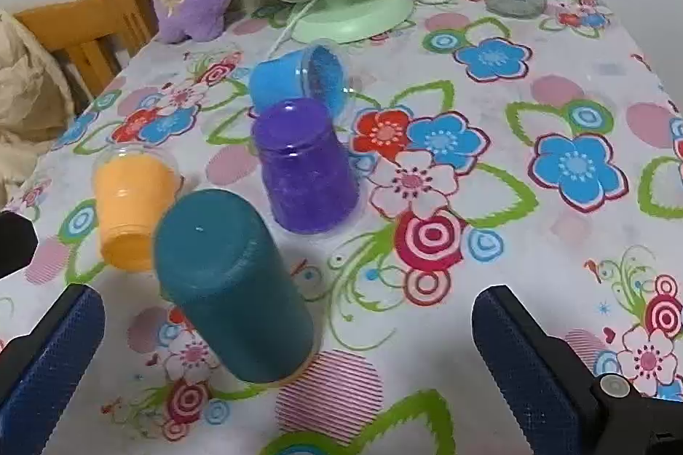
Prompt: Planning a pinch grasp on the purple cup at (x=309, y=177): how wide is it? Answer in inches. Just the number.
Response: 2.3

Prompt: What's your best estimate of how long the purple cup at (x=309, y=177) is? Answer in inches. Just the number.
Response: 3.7

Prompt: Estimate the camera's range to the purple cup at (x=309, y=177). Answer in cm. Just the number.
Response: 28.6

